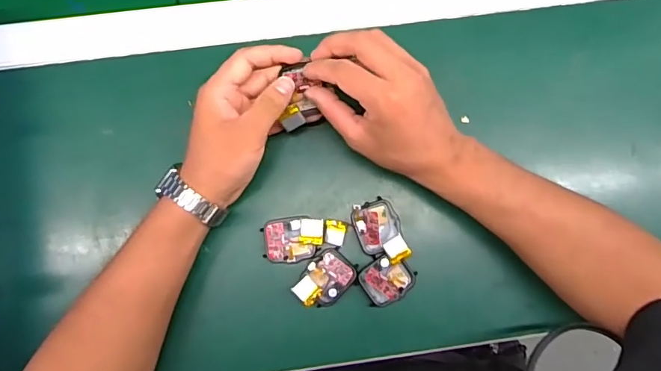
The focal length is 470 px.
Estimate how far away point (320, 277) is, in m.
0.400
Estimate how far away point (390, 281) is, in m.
0.411
